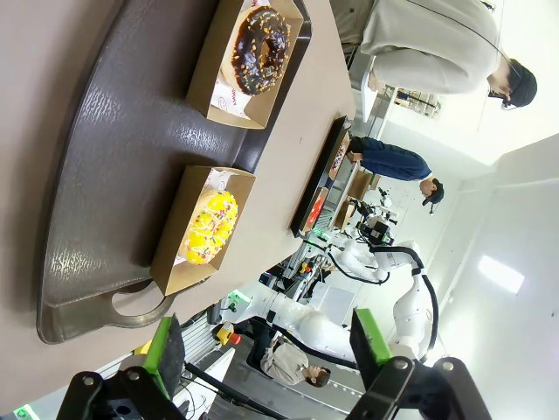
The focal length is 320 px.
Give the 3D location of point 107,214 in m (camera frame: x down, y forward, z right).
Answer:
(-0.001, 0.241, -0.139)

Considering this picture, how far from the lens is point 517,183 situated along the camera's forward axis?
3083mm

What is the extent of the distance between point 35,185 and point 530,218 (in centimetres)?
366.3

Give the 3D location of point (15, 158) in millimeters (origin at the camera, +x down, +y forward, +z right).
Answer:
(-34, 142, -154)

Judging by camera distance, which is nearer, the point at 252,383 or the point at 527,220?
the point at 527,220

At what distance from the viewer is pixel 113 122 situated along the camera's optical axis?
20.6cm

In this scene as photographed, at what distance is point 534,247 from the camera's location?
2246 mm

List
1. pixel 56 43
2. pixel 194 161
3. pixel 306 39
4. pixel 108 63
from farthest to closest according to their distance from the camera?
1. pixel 306 39
2. pixel 194 161
3. pixel 108 63
4. pixel 56 43

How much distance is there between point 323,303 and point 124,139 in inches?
108.39

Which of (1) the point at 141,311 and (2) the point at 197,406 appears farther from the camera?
(2) the point at 197,406

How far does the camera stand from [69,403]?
71mm

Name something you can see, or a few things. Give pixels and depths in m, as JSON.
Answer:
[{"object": "yellow donut", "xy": [212, 227], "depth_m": 0.362}]

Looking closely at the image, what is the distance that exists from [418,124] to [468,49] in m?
4.026

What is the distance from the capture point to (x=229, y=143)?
38.7cm

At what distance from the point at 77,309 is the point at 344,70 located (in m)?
0.787

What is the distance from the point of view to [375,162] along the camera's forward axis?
2613 millimetres

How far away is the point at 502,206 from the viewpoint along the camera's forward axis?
331.1cm

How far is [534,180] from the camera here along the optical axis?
2658 mm
